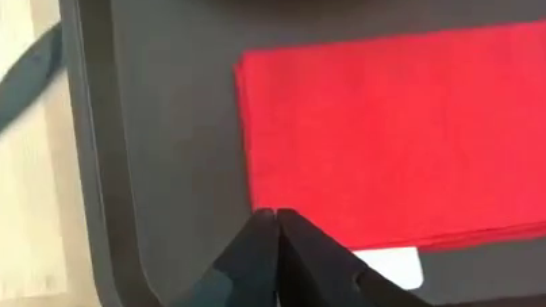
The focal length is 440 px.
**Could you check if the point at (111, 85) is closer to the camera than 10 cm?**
Nope

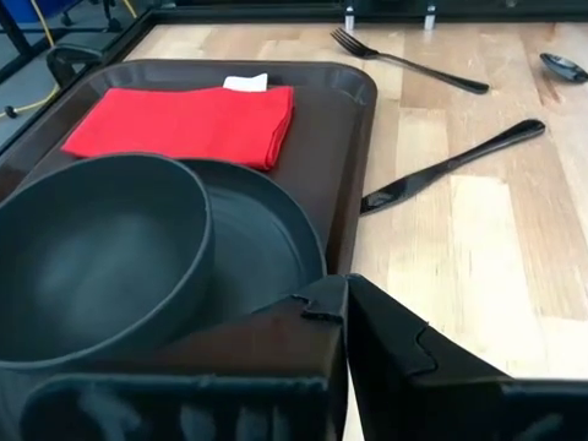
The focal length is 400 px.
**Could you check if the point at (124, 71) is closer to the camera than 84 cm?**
Yep

